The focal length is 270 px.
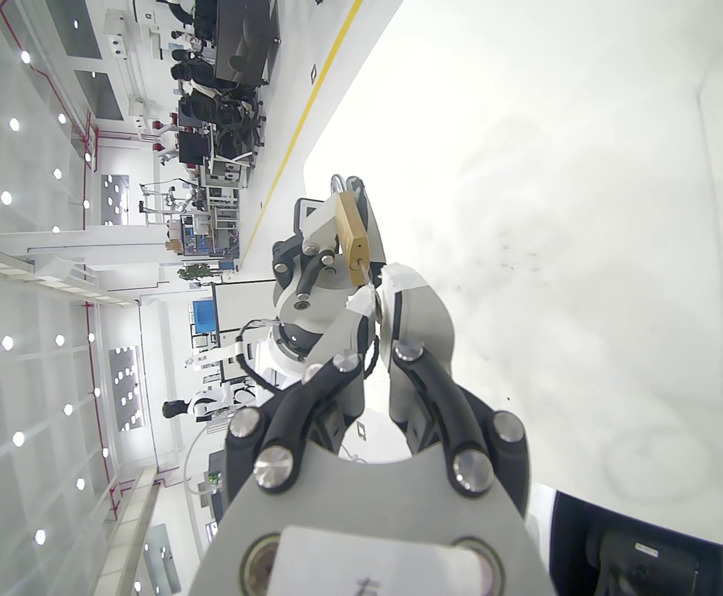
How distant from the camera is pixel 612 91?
7.10 inches

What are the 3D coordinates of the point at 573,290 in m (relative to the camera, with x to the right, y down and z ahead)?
(0.164, 0.003, 0.218)

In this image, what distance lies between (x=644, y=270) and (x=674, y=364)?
0.07 m

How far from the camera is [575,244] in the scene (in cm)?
21.3

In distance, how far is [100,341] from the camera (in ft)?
15.89

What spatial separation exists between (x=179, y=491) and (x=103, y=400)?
2.29 metres

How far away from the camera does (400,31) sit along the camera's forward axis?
34.9 centimetres

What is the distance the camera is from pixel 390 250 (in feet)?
1.39

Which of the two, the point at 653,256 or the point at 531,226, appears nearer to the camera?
the point at 653,256

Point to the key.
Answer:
[378,309]

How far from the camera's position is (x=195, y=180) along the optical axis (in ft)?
16.07

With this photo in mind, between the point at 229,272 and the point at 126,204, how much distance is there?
8.103 ft

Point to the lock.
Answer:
(351, 238)

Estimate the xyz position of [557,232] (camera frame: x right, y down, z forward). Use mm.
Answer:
(154, -45, 223)

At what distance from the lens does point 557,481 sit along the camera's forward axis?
0.24 meters

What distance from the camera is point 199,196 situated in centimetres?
496.9

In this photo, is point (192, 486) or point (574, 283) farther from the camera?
point (192, 486)

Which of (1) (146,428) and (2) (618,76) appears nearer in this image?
(2) (618,76)

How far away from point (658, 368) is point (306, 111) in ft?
9.80
